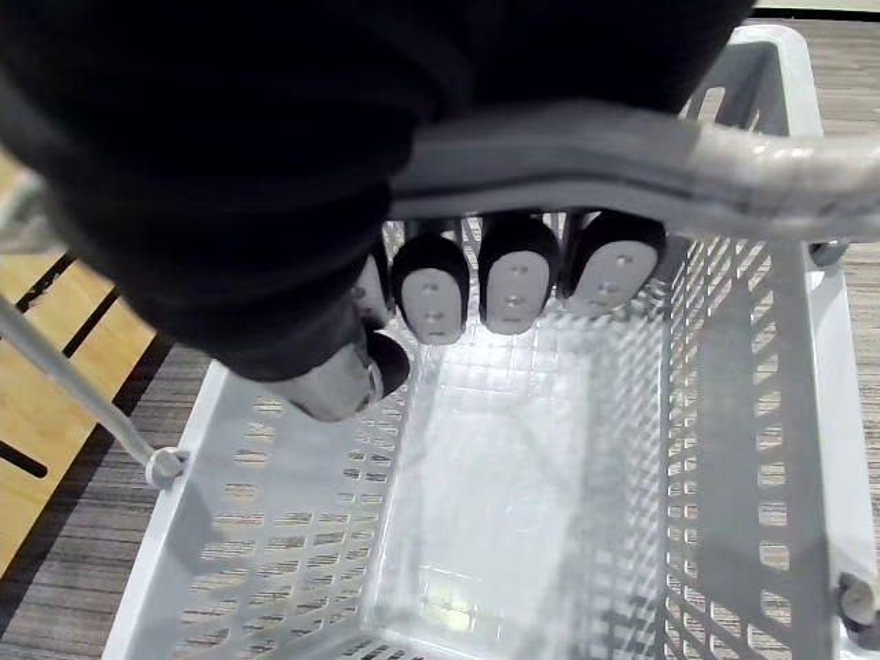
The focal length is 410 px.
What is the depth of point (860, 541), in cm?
12.3
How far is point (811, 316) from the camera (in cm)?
15.2
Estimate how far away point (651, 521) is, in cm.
30.9
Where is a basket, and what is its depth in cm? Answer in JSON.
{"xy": [634, 481], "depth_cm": 32.2}
